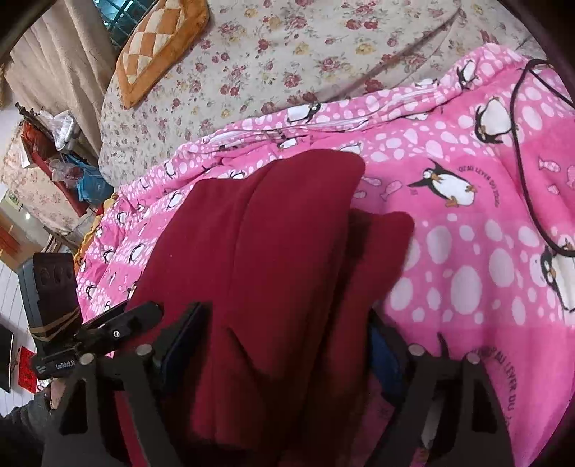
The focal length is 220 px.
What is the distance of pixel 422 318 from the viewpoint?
0.082 m

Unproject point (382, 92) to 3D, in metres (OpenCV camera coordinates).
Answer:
(0.131, -0.191, 0.204)

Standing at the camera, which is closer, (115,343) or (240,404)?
(240,404)

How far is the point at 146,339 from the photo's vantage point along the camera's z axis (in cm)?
12.6

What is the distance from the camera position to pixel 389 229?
11.0cm

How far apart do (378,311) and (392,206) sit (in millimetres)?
76

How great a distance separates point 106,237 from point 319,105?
0.740 metres

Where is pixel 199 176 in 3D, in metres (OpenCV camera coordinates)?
(-0.157, -0.139, 0.411)

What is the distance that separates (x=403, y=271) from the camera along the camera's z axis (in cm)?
10.1

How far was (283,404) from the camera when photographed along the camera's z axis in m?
0.072

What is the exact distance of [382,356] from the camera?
7.2cm

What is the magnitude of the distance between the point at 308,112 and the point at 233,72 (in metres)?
0.193

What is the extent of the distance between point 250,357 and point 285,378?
1.7cm

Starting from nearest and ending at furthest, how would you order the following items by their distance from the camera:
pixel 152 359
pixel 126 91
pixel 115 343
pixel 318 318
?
pixel 152 359 → pixel 318 318 → pixel 115 343 → pixel 126 91

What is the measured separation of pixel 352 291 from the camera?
9.9 cm

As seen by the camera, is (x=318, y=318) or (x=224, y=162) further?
(x=224, y=162)

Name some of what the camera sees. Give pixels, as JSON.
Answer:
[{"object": "black cable", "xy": [518, 152]}, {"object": "orange checked cushion", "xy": [157, 43]}, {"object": "red garment", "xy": [266, 251]}]

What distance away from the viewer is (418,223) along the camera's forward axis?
0.114 meters
